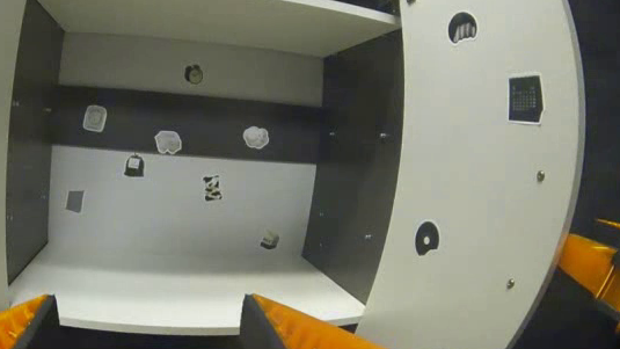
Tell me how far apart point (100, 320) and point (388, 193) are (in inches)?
15.54

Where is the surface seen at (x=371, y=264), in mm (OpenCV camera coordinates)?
(93, 138, 500)

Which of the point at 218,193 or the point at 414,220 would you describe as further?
the point at 218,193

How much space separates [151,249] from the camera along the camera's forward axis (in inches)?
23.91

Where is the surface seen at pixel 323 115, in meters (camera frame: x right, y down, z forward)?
(0.029, -0.122, 0.694)

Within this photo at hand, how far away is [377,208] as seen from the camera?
1.689ft

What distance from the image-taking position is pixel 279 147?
26.54 inches

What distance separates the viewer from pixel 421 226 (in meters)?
0.417

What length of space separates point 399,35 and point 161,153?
0.440 meters

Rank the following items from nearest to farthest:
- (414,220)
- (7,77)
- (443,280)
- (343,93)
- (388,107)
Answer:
(7,77)
(443,280)
(414,220)
(388,107)
(343,93)

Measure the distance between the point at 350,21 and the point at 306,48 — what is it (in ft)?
0.555

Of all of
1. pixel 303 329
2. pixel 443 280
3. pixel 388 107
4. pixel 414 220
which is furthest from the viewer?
pixel 388 107

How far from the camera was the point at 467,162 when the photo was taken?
362mm

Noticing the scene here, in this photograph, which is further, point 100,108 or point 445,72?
point 100,108

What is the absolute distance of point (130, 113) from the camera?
22.25 inches

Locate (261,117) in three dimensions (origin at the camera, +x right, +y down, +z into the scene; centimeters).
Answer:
(-8.6, -11.5, 65.5)

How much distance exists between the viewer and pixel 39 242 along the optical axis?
1.578 ft

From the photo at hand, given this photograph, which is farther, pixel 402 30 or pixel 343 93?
pixel 343 93

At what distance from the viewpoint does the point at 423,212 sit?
418mm

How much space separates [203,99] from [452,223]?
1.522ft

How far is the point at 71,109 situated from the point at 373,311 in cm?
59.8

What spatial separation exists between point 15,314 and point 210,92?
57.4 centimetres

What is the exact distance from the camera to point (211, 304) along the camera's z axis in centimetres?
46.1
